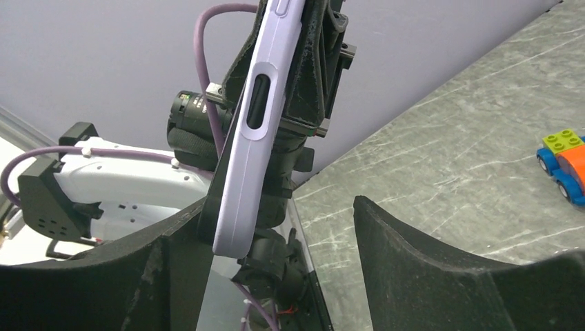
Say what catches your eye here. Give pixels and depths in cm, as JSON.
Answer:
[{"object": "toy car", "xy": [566, 162], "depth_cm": 35.3}]

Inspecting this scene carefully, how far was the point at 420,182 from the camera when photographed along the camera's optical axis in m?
0.517

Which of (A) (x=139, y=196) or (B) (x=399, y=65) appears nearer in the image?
(A) (x=139, y=196)

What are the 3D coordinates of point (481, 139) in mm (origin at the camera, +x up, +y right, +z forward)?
(41, 310, 501)

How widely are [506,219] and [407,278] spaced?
40.7 centimetres

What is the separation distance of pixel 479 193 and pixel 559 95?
0.696ft

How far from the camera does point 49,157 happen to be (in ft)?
1.098

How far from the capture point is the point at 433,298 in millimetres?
62

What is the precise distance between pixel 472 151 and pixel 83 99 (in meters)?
0.701

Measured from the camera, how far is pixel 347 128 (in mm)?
701

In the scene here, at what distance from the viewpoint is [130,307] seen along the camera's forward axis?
71 millimetres

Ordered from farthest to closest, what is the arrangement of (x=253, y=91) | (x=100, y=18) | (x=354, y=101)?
(x=354, y=101) > (x=100, y=18) > (x=253, y=91)

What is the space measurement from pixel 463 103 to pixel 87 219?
64.4 cm

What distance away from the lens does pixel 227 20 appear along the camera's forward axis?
53.2 centimetres

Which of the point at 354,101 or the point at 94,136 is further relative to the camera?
the point at 354,101

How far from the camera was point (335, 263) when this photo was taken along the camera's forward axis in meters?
0.510

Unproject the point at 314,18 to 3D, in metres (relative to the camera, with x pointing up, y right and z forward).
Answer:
(0.058, 0.007, 0.119)

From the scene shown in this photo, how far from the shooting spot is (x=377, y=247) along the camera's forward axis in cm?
10.7
